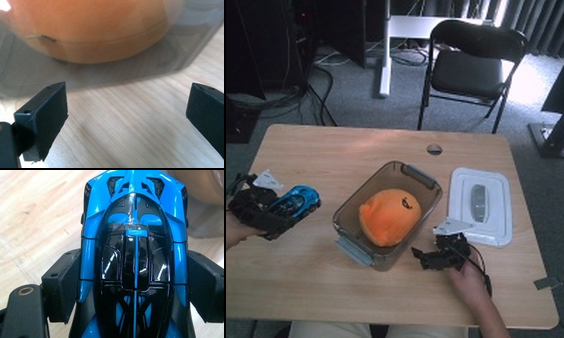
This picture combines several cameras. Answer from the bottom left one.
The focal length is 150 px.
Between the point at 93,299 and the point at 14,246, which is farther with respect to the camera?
the point at 14,246

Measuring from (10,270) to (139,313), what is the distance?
257mm

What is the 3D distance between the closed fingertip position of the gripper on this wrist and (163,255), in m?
0.038

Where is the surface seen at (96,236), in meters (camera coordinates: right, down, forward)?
(-0.008, -0.009, 0.080)

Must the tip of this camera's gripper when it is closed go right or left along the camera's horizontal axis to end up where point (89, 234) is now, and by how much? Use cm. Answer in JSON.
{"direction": "left", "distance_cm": 2.6}

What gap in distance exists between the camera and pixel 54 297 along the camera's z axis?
0.216ft

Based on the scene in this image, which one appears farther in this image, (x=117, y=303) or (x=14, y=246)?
(x=14, y=246)

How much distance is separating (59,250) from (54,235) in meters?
0.028

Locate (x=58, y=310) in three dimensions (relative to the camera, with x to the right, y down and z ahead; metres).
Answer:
(-0.024, 0.025, 0.068)

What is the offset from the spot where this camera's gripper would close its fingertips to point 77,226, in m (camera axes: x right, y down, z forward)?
(-0.074, -0.054, 0.152)

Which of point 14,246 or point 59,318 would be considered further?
point 14,246

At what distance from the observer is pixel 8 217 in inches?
11.02

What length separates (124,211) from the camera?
0.081 metres

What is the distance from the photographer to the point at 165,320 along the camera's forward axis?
0.072m

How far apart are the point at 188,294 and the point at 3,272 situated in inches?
11.08

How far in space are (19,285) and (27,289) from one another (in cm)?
21.6

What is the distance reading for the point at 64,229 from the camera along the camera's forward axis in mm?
265

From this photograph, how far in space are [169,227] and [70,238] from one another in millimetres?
206

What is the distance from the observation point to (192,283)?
79 mm

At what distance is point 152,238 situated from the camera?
7.6cm

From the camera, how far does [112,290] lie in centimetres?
7.3

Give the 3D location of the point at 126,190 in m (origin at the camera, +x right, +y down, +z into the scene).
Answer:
(0.008, -0.036, 0.085)

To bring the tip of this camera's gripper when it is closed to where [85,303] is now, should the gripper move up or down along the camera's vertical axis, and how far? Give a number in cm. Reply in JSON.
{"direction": "down", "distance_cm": 1.8}

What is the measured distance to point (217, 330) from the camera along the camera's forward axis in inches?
8.09

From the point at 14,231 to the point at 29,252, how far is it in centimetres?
5.1
